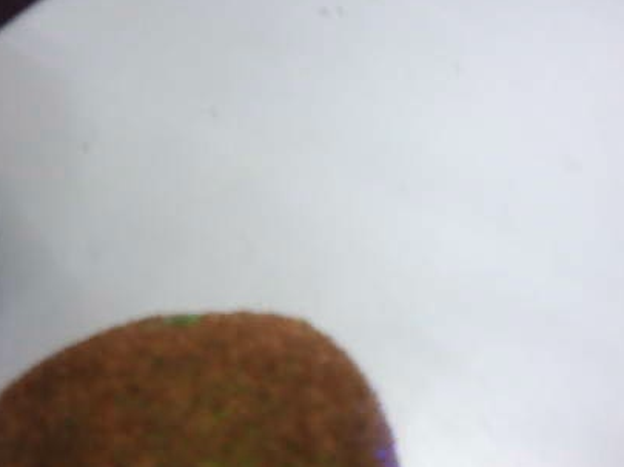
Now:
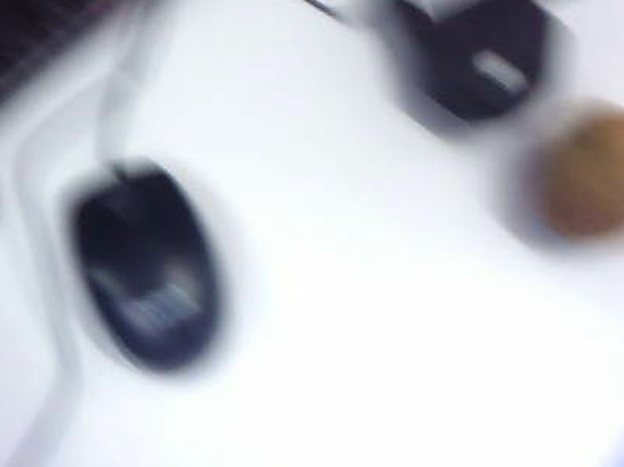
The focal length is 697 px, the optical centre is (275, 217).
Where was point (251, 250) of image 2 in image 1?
out of view
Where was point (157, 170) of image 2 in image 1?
out of view
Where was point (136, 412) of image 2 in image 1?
out of view
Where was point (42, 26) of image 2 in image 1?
out of view
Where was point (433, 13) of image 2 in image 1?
out of view
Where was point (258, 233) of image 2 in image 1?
out of view
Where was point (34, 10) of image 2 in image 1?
out of view
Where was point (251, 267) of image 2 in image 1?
out of view
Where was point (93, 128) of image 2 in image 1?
out of view
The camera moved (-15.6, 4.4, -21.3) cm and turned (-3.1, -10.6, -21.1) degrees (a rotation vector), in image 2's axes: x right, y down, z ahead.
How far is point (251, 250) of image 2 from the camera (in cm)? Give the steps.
Same point in image 1: out of view, so can't triangulate
Depth by eye ≈ 35.1 cm
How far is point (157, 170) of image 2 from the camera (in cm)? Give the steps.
Same point in image 1: out of view, so can't triangulate
Depth by eye ≈ 34.8 cm
